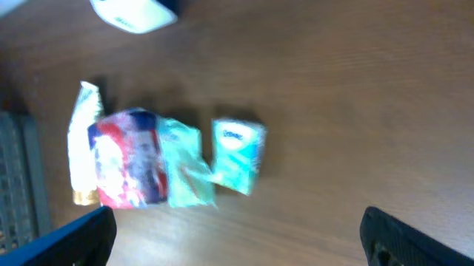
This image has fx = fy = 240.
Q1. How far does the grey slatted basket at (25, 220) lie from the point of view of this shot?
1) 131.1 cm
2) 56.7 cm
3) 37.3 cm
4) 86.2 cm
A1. 2

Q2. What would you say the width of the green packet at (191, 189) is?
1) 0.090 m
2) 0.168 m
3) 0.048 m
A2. 3

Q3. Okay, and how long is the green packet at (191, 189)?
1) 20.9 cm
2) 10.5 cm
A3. 2

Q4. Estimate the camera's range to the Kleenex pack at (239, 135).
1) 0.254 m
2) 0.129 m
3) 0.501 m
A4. 1

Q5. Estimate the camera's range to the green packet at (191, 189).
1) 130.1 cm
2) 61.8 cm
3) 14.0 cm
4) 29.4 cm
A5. 4

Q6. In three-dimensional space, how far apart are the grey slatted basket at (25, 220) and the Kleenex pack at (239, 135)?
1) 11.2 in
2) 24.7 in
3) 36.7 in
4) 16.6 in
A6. 2

